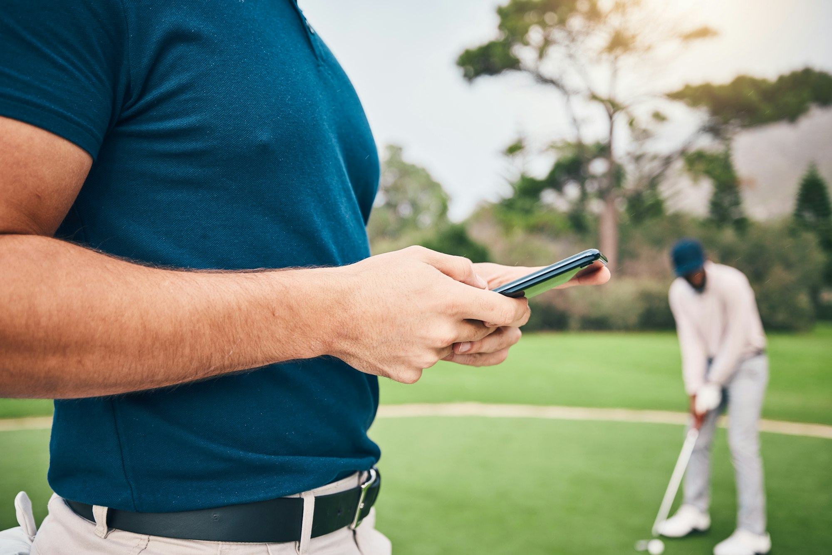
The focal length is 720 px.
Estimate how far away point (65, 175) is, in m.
1.253
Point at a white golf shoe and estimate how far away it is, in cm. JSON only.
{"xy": [684, 522], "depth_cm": 347.2}
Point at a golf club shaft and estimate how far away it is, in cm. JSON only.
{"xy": [675, 477], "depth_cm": 367.8}
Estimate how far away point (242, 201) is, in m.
1.357
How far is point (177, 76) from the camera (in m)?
1.312
